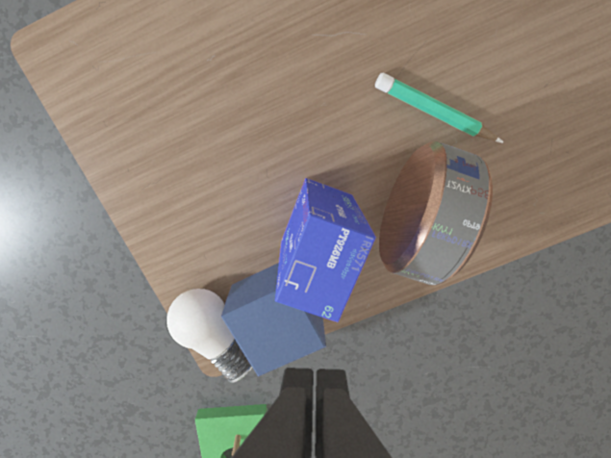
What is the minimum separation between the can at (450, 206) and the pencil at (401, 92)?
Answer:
approximately 2.3 centimeters
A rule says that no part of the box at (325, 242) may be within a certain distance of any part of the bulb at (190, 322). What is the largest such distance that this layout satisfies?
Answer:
approximately 5.9 centimeters
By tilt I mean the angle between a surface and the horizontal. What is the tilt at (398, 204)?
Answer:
approximately 90 degrees
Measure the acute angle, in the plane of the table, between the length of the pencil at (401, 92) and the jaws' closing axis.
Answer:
approximately 25 degrees
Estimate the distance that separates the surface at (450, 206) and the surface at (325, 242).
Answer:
approximately 7.0 centimeters
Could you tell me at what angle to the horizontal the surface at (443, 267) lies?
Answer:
approximately 29 degrees
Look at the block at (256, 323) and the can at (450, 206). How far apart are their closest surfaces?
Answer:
approximately 5.8 centimeters
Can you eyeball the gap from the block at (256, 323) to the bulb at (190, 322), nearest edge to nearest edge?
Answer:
approximately 0.7 centimeters
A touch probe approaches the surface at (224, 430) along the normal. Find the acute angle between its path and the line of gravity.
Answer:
approximately 0 degrees
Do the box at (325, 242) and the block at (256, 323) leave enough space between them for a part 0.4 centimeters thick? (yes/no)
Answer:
yes
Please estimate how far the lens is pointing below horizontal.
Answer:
approximately 73 degrees
